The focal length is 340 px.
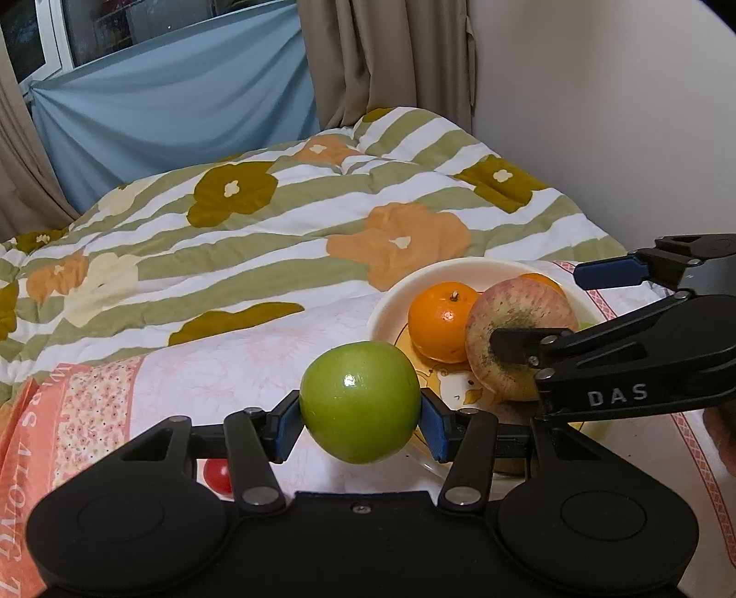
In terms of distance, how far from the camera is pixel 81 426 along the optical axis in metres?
0.236

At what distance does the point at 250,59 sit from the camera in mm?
970

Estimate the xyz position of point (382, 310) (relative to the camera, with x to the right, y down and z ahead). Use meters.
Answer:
(0.015, -0.007, 0.256)

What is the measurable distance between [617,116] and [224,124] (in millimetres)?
1344

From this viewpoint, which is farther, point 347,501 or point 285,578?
point 347,501

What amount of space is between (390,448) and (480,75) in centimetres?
140.9

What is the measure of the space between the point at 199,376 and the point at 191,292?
41.8cm

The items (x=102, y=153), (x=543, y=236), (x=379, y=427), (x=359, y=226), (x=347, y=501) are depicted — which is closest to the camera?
(x=347, y=501)

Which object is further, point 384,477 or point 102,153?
point 102,153

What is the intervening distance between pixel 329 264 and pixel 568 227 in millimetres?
485

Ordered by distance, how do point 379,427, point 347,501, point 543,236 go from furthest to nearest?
point 543,236, point 379,427, point 347,501

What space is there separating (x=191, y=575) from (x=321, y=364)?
9.5cm

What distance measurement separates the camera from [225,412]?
0.245 metres

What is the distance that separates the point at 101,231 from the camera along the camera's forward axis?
82.4 cm

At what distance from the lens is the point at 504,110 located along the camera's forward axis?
39.53 inches

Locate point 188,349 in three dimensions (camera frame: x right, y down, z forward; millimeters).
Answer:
(-164, 29, 295)

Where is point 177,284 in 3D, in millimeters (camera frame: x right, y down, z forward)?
(-381, -73, 636)

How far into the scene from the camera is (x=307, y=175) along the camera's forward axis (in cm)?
74.8

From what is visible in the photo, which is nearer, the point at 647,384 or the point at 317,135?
the point at 647,384

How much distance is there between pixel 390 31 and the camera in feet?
2.727

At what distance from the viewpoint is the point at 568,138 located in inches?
31.04

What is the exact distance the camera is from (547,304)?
16.4 centimetres

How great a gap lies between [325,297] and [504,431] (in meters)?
0.486
